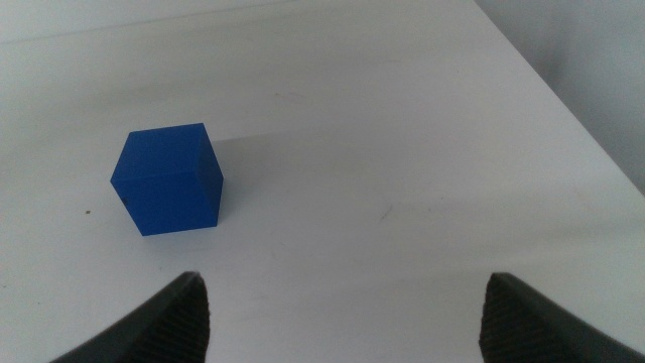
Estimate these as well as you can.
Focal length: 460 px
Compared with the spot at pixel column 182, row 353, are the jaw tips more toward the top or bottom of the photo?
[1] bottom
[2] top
2

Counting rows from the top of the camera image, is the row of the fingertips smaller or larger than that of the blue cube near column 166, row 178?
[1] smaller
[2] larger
2

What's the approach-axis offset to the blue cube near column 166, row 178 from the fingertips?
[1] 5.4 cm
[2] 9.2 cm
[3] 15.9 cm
3

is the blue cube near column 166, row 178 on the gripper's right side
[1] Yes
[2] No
2

